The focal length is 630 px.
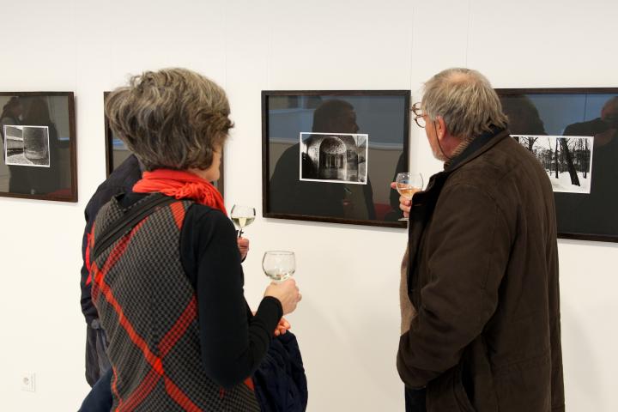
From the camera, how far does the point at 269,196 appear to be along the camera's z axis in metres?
2.74

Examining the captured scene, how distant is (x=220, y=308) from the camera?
1234mm

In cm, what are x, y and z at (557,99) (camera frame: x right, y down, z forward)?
(87, -37, 223)

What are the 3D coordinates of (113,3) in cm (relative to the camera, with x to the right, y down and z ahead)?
(-92, -95, 297)

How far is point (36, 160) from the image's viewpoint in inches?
126

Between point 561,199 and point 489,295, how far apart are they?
0.83 m

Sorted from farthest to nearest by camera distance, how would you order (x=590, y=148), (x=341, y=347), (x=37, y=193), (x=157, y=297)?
(x=37, y=193), (x=341, y=347), (x=590, y=148), (x=157, y=297)

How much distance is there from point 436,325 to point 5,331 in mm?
2786

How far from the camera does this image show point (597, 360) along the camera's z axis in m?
2.34

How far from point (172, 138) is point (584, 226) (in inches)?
63.4

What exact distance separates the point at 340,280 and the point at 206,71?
1.09 meters

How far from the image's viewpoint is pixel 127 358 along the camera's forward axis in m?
1.35

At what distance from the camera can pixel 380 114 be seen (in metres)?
2.48

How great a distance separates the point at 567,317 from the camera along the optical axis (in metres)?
2.35

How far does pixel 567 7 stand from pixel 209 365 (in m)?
1.77

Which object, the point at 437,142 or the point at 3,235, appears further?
the point at 3,235

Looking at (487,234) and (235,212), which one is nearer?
(487,234)

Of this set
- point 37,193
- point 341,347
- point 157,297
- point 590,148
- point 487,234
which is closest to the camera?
point 157,297

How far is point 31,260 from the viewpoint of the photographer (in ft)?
11.0

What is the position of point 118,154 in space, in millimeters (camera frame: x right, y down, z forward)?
(-914, -249, 3033)

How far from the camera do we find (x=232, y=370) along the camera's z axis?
4.16 feet

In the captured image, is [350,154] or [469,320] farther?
[350,154]

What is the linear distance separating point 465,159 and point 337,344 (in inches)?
50.3
